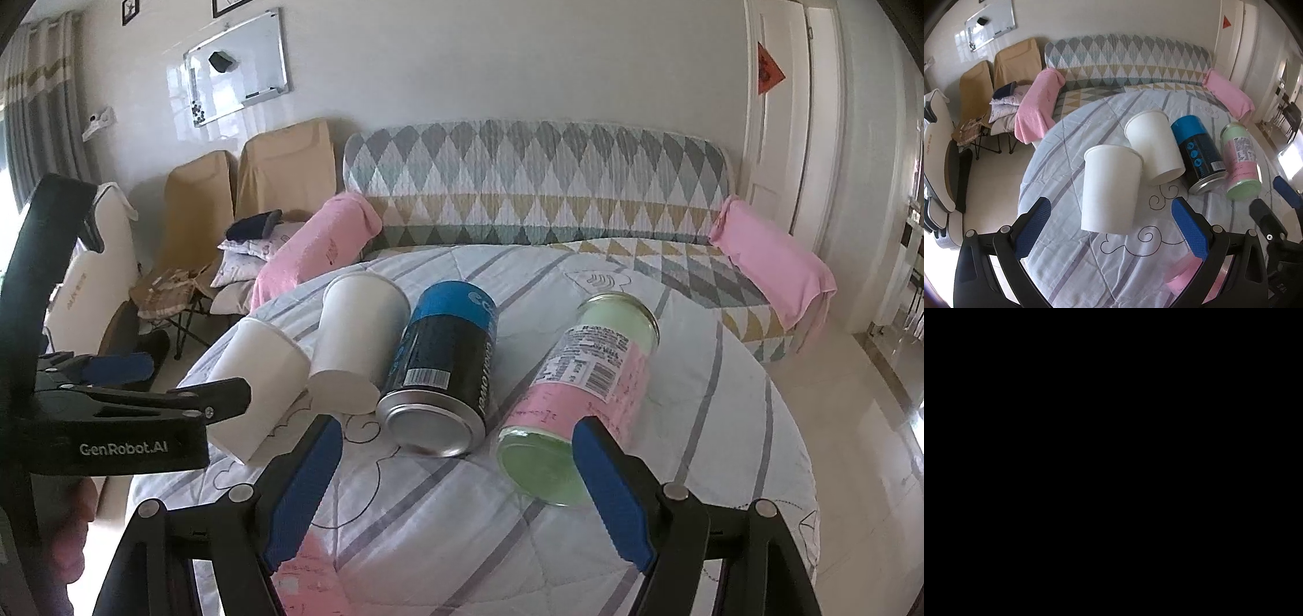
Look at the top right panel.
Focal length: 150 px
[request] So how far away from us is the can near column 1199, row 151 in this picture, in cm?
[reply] 16.8 cm
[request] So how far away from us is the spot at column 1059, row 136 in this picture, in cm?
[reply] 26.1 cm
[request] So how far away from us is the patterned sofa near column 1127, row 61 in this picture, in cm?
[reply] 100.9 cm
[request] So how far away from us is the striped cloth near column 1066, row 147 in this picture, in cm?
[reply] 24.3 cm
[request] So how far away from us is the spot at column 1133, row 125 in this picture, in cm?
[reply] 19.9 cm
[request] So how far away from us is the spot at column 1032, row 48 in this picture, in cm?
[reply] 85.2 cm
